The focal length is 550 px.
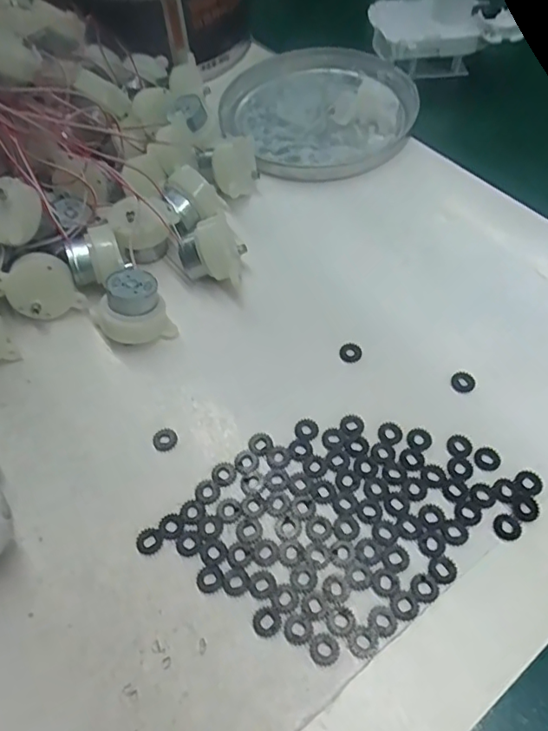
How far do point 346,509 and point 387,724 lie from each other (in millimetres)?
74

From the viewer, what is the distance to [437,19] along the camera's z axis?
0.385 metres

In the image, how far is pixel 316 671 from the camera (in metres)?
0.195

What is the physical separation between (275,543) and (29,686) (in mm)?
99

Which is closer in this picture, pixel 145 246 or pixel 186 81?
pixel 145 246

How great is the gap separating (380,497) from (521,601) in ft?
0.206

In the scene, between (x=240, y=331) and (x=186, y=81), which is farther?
(x=186, y=81)

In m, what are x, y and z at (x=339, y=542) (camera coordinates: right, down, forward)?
(0.026, 0.070, 0.218)

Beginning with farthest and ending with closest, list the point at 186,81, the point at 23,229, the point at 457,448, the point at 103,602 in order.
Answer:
the point at 186,81
the point at 23,229
the point at 457,448
the point at 103,602

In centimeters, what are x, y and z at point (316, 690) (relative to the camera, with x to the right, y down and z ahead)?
(1.5, 11.3, 19.1)

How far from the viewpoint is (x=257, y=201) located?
0.330 m

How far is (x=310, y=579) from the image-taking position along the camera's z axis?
8.32 inches

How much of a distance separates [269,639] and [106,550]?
74mm

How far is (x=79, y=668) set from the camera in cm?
19.7

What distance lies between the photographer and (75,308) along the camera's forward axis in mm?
286

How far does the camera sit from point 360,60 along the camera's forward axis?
39.6 centimetres

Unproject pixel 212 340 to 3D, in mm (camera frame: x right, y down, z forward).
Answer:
(-31, -12, 276)

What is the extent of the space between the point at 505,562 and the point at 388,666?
6.0 centimetres

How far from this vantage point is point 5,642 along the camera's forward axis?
202 mm

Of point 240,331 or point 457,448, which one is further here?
point 240,331

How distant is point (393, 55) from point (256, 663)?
38.0 centimetres

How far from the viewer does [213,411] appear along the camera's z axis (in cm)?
25.6

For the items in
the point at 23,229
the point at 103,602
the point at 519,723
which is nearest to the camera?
the point at 519,723
